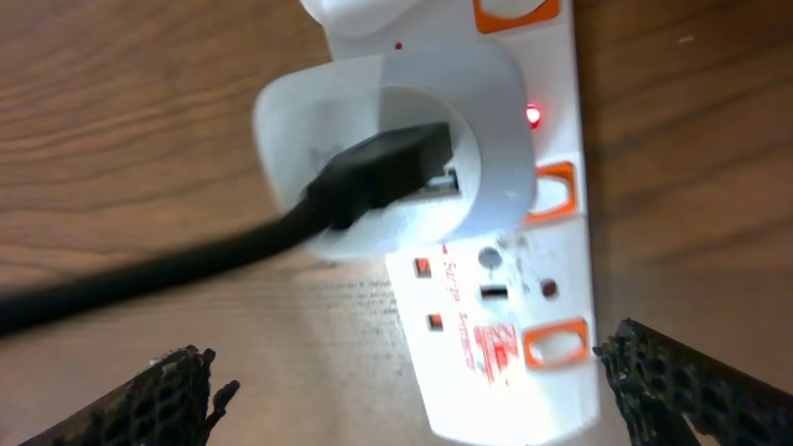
Determine if the white adapter near (342, 100) is positioned left of the end effector. Return JSON.
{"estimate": true}
Along the tool's pointing axis, how far past the tip is the white adapter near (342, 100) in cm? A rough figure will do. Return JSON.
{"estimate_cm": 2}
Looking at the wrist feed, should the fingers be moved up or down to point at the white adapter near (342, 100)? Return JSON.
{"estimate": "up"}
